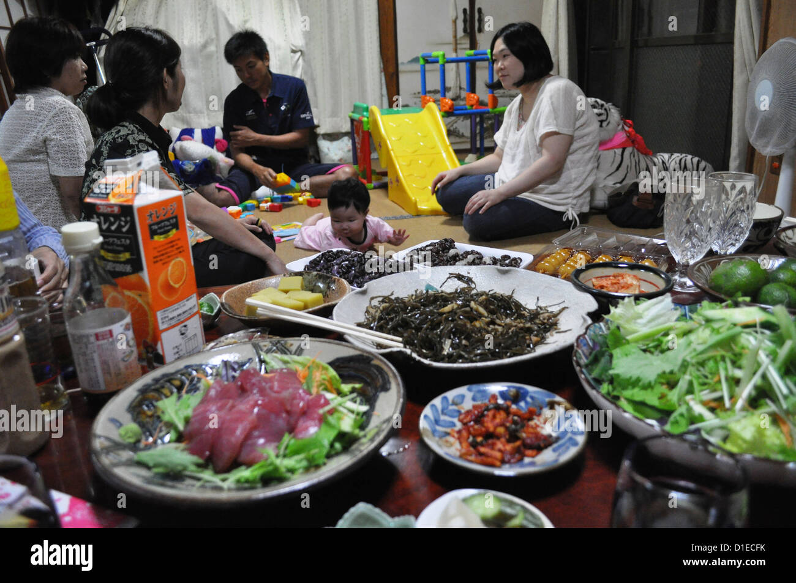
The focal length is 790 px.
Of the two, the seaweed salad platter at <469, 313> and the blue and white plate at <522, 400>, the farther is the seaweed salad platter.
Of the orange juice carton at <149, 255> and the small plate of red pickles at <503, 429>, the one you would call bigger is the orange juice carton.
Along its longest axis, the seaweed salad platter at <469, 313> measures 30.3cm.
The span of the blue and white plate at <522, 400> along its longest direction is 15.0cm.
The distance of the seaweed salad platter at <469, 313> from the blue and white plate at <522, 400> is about 19.7cm.
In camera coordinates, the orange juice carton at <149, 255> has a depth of 78.8cm.
